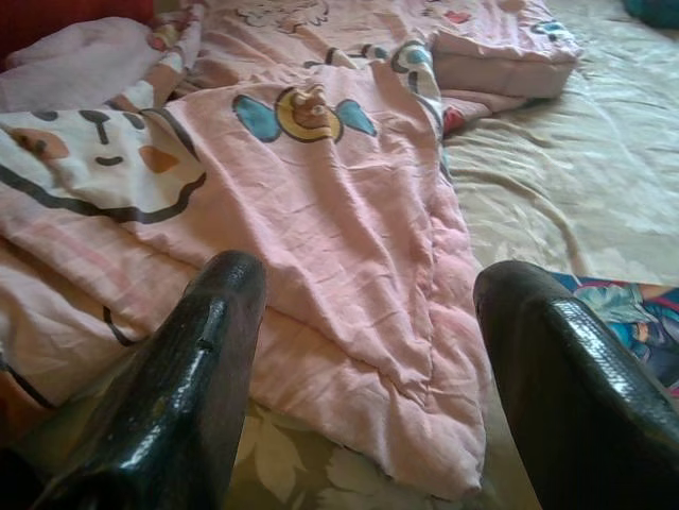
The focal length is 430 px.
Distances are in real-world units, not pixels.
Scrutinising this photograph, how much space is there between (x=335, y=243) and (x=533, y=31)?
2.261 feet

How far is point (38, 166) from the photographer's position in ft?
0.923

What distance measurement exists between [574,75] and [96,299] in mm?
824

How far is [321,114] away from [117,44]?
25.2 cm

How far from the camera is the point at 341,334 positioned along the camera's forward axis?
28.1 cm

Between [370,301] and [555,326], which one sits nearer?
[555,326]

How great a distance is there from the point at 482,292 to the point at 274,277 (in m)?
0.208

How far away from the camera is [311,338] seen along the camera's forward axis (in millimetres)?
284

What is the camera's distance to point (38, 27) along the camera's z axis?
45.9cm

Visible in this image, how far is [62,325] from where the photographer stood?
0.256 m

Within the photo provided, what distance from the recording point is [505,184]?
480 millimetres

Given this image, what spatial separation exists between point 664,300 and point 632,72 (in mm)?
629

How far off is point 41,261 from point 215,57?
38.5 centimetres

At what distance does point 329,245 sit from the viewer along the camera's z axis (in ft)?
1.103

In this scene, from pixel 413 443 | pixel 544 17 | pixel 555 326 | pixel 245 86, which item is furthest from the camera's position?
pixel 544 17

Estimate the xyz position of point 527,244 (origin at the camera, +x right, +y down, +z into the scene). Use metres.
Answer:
(0.186, -0.009, 0.415)

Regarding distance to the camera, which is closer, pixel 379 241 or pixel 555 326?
pixel 555 326

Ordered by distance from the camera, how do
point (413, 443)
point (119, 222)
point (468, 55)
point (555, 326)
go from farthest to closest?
point (468, 55) → point (119, 222) → point (413, 443) → point (555, 326)

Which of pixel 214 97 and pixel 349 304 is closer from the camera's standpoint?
pixel 349 304

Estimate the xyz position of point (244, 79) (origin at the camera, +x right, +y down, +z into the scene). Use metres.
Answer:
(-0.109, -0.204, 0.496)

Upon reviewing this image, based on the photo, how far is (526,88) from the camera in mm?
605

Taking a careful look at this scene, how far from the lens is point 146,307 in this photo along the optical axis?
28.0 cm

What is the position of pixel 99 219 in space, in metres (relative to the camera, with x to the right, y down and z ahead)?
(-0.163, -0.024, 0.291)
